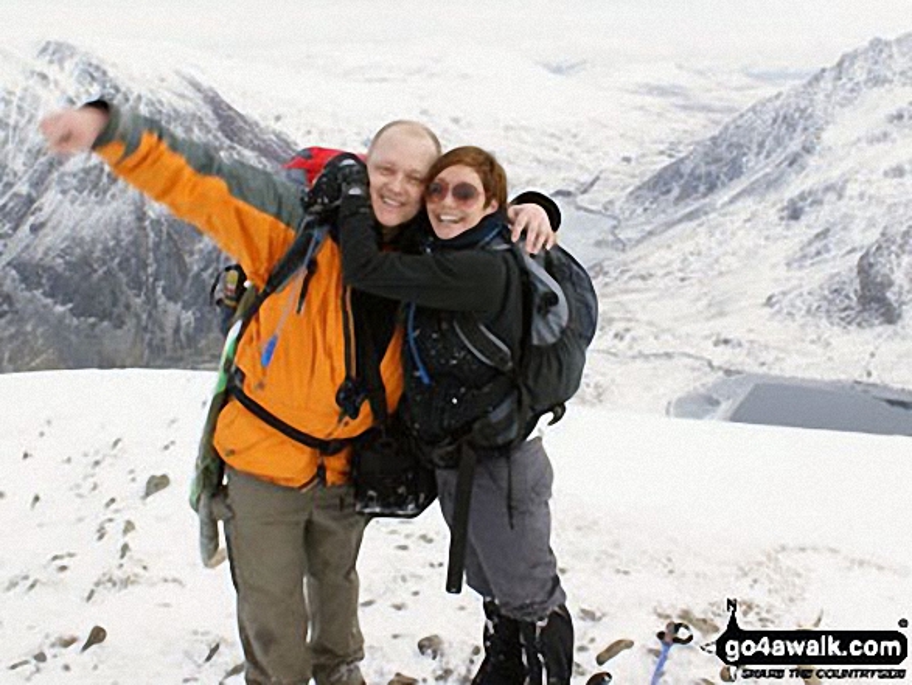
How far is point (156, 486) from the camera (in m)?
7.85
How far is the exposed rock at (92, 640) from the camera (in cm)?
546.3
